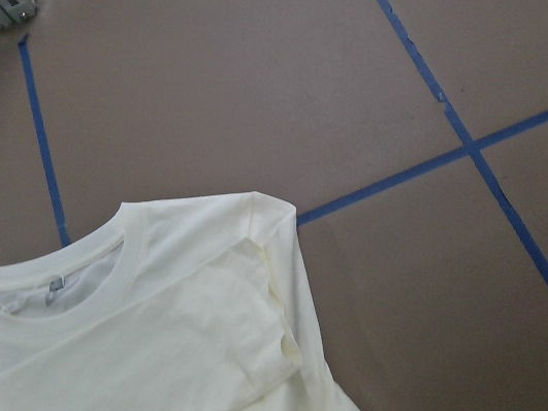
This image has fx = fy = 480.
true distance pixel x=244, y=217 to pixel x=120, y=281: 13.1 cm
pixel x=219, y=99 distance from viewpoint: 50.4 cm
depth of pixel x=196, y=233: 45.3 cm
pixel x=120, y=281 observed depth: 44.7 cm
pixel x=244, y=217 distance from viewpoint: 44.8 cm
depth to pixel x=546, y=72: 45.4 cm
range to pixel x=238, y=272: 42.7 cm
